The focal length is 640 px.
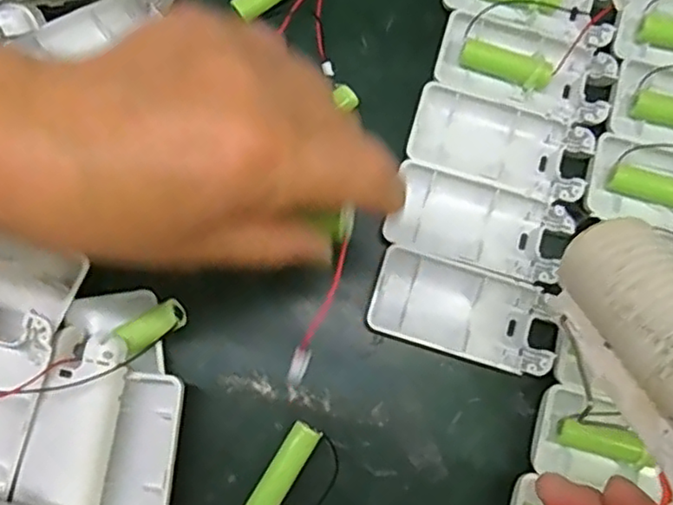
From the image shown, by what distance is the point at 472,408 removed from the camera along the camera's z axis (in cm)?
32.7

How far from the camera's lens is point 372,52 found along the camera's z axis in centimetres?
35.7

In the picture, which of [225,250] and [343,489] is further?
[343,489]

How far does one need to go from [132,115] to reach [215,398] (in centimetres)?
17.9

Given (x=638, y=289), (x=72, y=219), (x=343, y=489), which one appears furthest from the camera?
(x=343, y=489)

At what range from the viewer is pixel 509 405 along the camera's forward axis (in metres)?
0.33

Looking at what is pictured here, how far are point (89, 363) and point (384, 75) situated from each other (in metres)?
0.21

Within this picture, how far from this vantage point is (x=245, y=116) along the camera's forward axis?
0.601ft

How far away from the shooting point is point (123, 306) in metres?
0.32

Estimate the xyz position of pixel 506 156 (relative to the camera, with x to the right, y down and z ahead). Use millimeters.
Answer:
(93, -52, 349)

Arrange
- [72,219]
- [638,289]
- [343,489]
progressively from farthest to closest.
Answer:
[343,489], [638,289], [72,219]

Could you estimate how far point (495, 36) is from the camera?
1.157ft

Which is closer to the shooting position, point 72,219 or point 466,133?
point 72,219

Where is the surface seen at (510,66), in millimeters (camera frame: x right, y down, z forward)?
(95, -102, 349)

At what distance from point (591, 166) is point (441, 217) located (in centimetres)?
8.5

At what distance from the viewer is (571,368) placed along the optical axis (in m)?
0.32

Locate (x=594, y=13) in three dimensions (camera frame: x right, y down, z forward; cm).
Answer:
(14.3, -13.3, 35.4)

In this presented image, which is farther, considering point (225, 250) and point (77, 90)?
point (225, 250)

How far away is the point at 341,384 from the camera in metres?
0.33

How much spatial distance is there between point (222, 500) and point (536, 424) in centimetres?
16.2

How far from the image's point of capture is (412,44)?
359 millimetres

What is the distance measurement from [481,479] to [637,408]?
0.408 ft

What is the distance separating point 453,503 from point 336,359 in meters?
0.09
